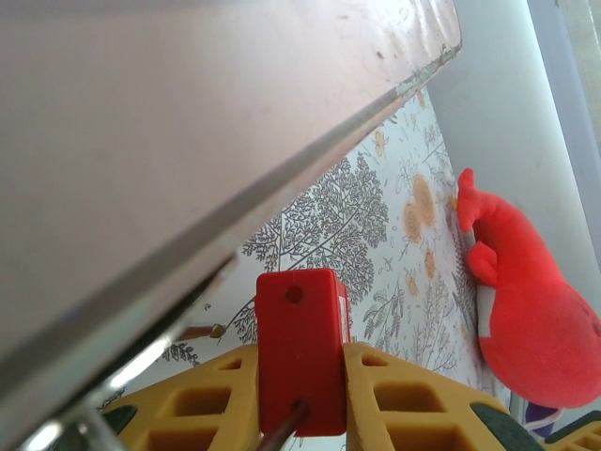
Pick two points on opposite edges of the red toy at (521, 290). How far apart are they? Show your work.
Actual size ≈ 8.9 cm
Endpoints: (479, 321), (556, 265)
Apparent size = √((556 − 479)² + (321 − 265)²) = 95 px
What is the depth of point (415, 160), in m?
0.315
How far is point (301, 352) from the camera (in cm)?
8.4
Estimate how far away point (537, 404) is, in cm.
32.6
